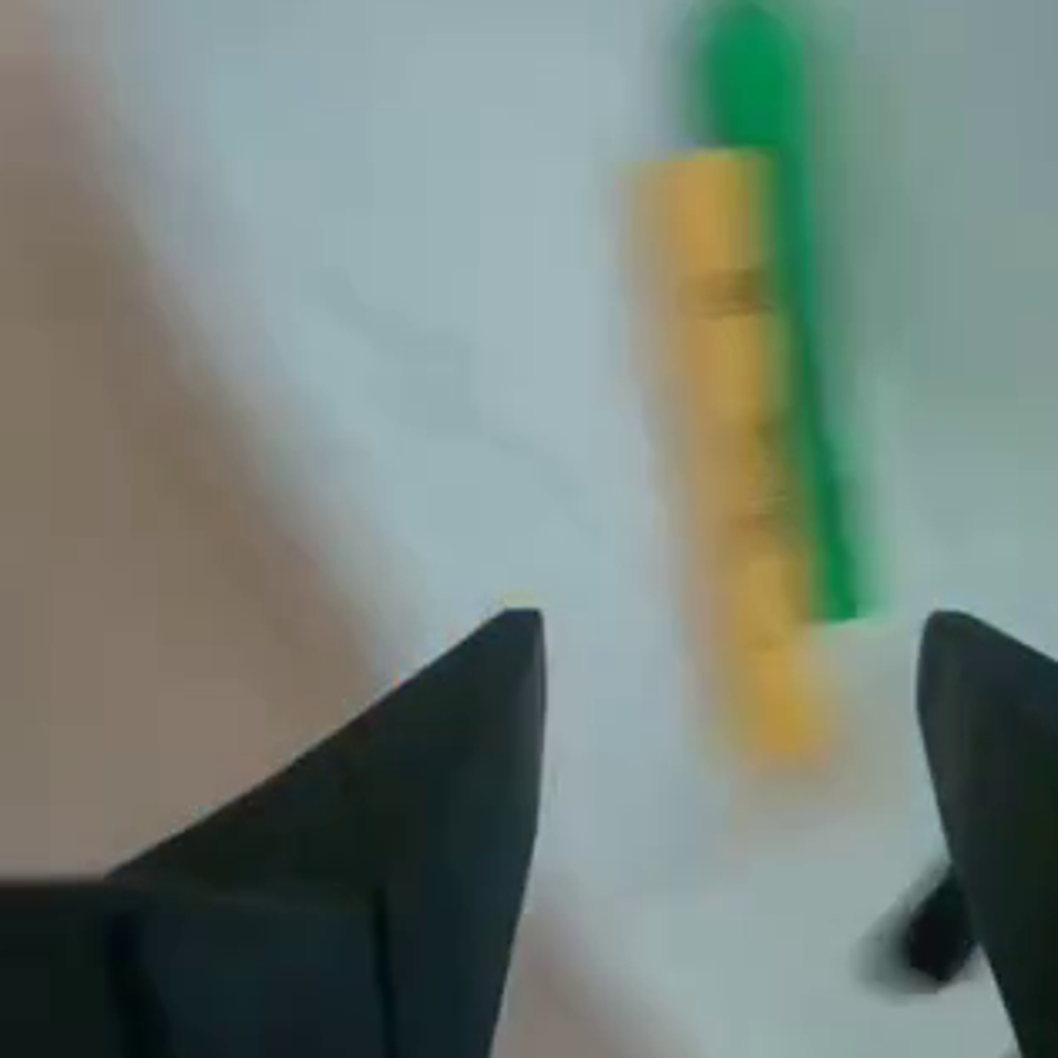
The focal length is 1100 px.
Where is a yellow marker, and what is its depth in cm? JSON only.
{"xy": [720, 317], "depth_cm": 20.9}
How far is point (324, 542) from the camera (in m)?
0.18
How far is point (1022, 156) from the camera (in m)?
0.23
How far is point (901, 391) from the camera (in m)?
0.23
